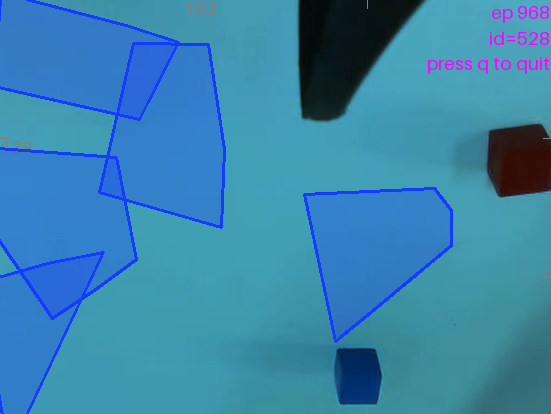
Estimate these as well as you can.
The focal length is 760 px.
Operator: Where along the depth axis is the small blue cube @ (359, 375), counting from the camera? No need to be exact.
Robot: 528 millimetres
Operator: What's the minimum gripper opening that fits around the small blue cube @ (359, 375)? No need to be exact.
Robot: 34 millimetres
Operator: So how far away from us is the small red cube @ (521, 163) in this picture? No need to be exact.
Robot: 421 millimetres
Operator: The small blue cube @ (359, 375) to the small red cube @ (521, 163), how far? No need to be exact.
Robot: 186 millimetres
